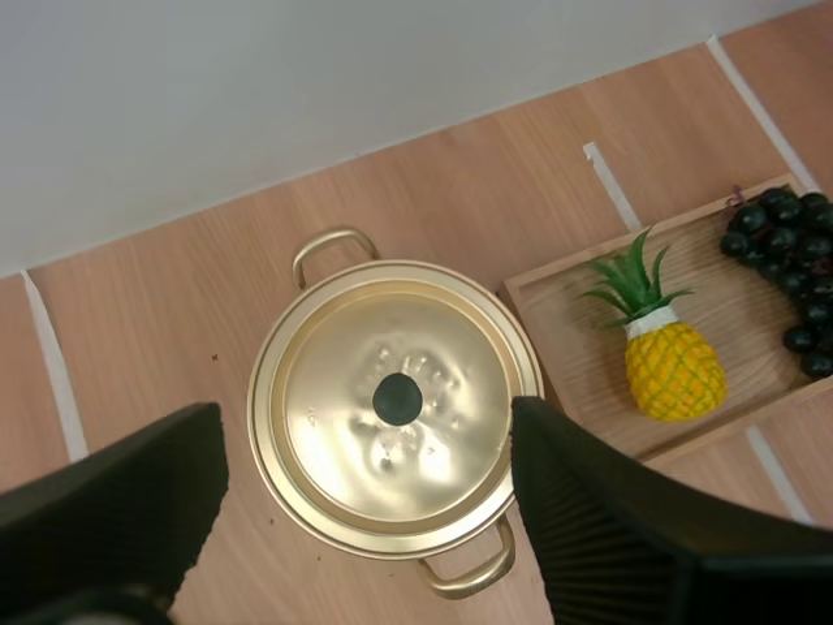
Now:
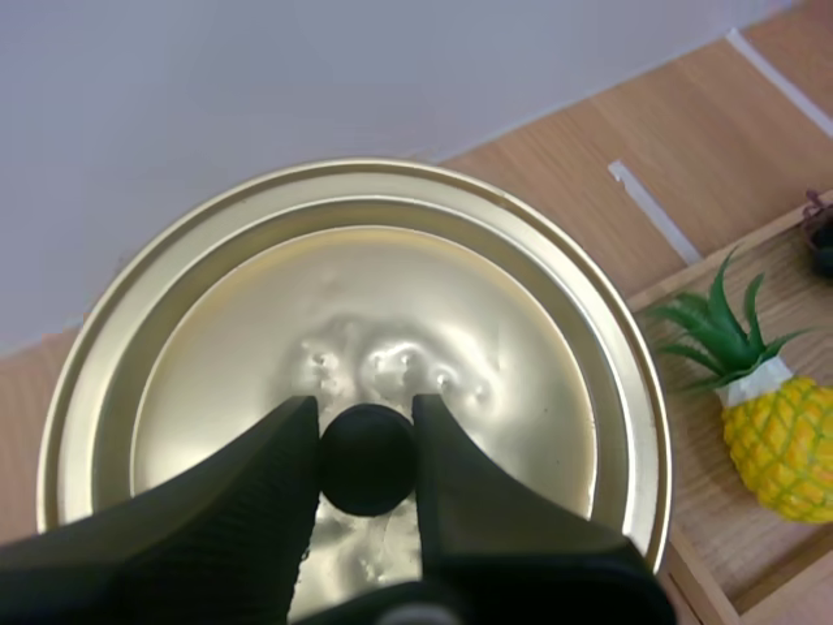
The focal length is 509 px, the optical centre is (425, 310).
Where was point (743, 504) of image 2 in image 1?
[632, 410]
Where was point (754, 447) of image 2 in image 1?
[638, 367]
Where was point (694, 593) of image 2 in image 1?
hidden
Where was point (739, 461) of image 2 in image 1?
[630, 378]
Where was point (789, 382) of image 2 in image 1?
[671, 324]
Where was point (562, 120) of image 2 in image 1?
[552, 102]
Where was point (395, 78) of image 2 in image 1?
[415, 64]
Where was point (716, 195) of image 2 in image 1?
[666, 180]
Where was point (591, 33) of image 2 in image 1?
[580, 35]
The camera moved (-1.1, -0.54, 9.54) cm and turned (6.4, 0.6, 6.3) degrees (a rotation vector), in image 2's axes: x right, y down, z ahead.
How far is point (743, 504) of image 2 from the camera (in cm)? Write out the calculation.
In image 1: (632, 410)
Lens distortion: small
With the camera's turn undone = (632, 410) rotated by (-6.4, -0.6, -6.3) degrees = (644, 446)
Shift in x = 644 - 743 = -99 px
Pixels from centre = 644 - 425 = 219 px
Depth = (focal length · move right - pixels from centre · move ahead) / shift = (509 · (-1.1) - 219 · 9.54) / (-99) = (-559.9 - 2089.26) / (-99) = -2649.16 / (-99) = 26.8 cm
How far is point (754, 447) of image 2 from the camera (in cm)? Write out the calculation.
In image 1: (638, 367)
Lens distortion: small
With the camera's turn undone = (638, 367) rotated by (-6.4, -0.6, -6.3) degrees = (643, 401)
Shift in x = 643 - 754 = -111 px
Pixels from centre = 643 - 425 = 218 px
Depth = (focal length · move right - pixels from centre · move ahead) / shift = (509 · (-1.1) - 218 · 9.54) / (-111) = (-559.9 - 2079.72) / (-111) = -2639.62 / (-111) = 23.8 cm
